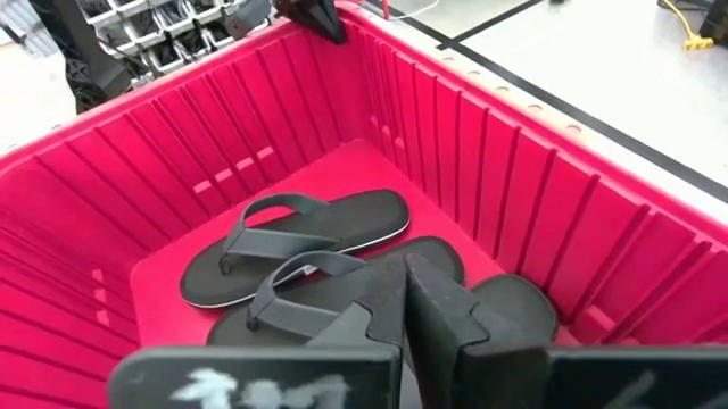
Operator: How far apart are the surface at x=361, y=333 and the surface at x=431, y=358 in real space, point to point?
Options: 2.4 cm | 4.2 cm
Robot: 2.4 cm
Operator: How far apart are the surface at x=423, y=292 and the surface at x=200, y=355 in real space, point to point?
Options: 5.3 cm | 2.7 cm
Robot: 5.3 cm
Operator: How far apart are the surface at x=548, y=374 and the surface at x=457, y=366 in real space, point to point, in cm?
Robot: 2.6 cm
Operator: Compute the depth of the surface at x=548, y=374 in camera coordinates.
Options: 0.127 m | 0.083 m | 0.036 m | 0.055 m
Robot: 0.036 m
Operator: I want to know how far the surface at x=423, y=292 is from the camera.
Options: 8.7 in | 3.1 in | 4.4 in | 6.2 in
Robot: 3.1 in
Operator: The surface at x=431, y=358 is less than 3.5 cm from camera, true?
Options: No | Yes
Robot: No
